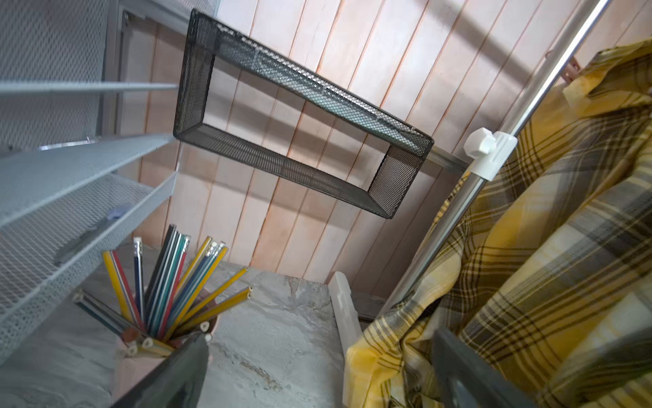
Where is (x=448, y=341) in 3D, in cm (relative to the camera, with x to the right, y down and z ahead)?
(4.9, 4.7, 8.7)

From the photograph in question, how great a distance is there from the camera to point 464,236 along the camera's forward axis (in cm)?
37.8

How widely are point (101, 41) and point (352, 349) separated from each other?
54.1cm

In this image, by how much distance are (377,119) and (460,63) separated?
0.924ft

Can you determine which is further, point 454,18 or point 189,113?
point 454,18

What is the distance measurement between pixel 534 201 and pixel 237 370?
0.47 m

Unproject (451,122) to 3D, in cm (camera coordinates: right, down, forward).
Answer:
(27.7, -17.2, 48.3)

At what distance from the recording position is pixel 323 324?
18.44 inches

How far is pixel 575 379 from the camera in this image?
204 mm

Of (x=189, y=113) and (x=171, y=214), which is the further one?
(x=171, y=214)

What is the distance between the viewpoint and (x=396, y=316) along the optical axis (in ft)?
1.13

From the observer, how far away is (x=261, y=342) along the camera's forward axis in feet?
1.26

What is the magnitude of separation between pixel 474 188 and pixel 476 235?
0.422ft

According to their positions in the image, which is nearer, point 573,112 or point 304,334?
point 573,112

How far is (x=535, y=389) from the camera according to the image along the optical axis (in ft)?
0.78

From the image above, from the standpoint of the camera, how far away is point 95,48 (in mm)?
308

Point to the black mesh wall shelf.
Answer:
(303,84)

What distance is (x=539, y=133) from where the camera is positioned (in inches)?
13.45
